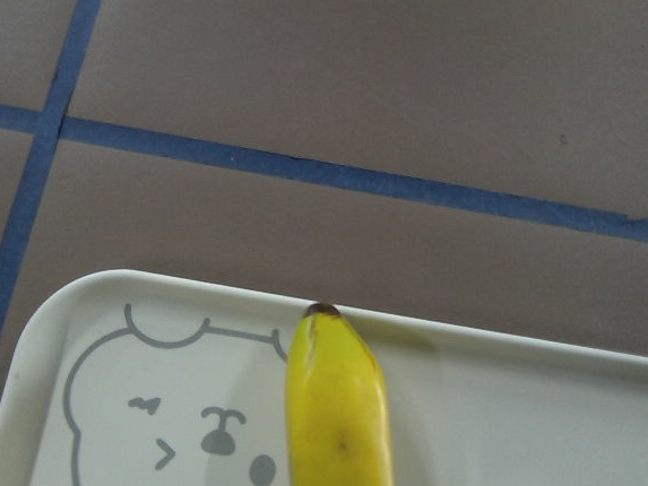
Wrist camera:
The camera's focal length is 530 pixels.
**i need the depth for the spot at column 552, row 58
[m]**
about 0.225 meters

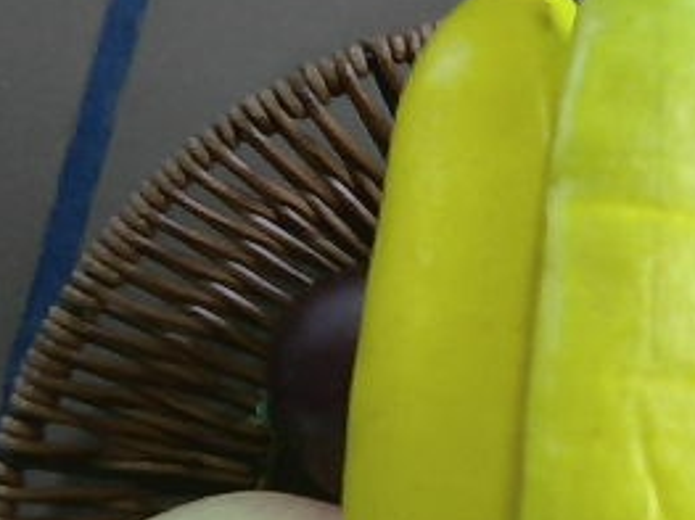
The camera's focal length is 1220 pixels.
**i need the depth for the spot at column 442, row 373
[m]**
about 0.154 meters

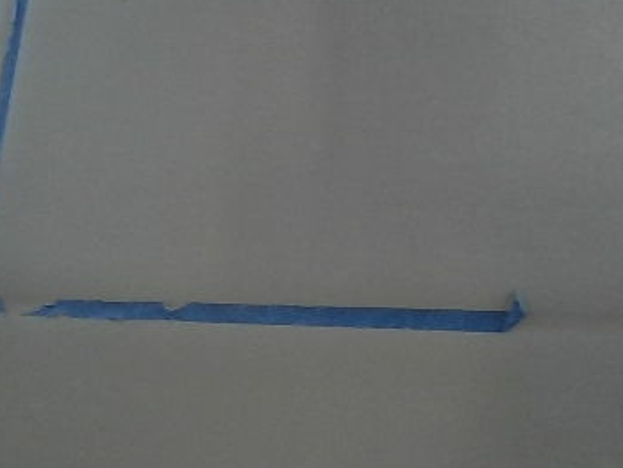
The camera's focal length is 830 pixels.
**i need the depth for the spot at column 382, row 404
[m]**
about 0.389 meters

